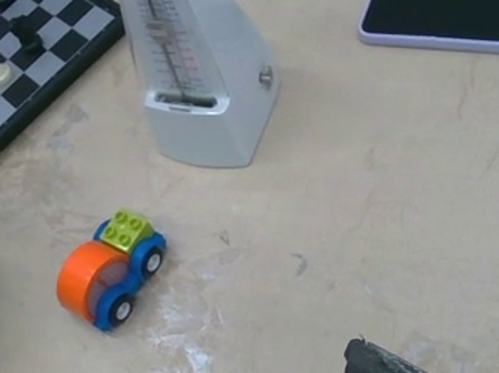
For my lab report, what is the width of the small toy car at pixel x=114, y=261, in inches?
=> ~2.4 in.
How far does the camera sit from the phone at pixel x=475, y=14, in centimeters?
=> ~54.0 cm.
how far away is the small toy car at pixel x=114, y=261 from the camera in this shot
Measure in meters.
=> ~0.521 m.
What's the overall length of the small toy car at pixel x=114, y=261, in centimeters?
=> ~9.5 cm.
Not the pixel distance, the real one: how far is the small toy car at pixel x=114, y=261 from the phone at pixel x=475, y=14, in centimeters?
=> ~36.7 cm.
